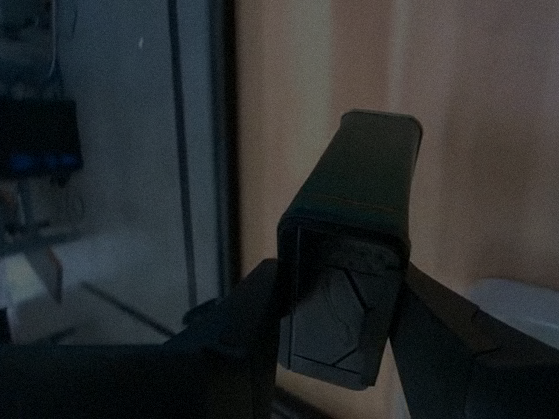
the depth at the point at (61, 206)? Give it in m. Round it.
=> 2.8 meters.
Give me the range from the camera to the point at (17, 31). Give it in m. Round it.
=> 2.5 meters.
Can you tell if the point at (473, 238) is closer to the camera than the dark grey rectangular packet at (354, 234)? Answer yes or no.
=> No.
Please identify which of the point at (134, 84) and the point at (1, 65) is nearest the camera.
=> The point at (134, 84).
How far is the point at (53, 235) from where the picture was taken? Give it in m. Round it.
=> 2.9 meters.
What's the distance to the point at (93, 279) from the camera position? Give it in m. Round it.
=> 2.7 meters.
